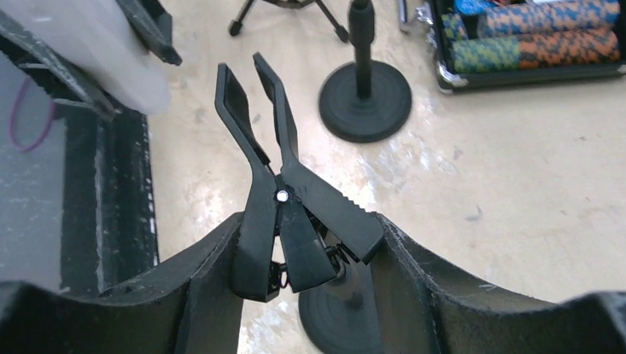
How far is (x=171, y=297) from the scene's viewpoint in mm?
67

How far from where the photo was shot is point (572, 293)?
33.5cm

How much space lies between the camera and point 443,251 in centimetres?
36.5

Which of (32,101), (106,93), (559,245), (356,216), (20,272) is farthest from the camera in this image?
(32,101)

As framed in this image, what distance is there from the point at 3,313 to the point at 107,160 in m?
0.485

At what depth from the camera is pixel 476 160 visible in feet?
1.301

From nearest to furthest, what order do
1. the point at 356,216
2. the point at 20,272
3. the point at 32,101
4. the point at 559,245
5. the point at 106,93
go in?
the point at 356,216
the point at 106,93
the point at 559,245
the point at 20,272
the point at 32,101

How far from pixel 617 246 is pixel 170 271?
1.352 feet

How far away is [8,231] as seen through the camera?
43.9cm

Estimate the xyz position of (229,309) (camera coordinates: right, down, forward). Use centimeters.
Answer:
(-2.4, 3.8, 10.5)

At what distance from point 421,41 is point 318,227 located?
0.420 metres

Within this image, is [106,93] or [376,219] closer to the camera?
[376,219]

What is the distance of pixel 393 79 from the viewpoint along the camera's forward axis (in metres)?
0.433

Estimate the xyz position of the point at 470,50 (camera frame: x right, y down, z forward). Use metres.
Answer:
(0.169, -0.136, 0.396)

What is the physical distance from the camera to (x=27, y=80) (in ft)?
1.745

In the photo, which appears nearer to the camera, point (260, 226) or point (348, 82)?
point (260, 226)

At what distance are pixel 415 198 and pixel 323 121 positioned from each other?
14.0cm

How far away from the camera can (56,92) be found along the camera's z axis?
0.665 ft

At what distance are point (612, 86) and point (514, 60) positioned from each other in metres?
0.120

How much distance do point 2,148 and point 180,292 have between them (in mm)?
575

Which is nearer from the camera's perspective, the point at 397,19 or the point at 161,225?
the point at 161,225

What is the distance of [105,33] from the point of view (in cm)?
14.8

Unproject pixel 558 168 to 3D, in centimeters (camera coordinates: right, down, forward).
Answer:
(25.4, -0.9, 38.1)
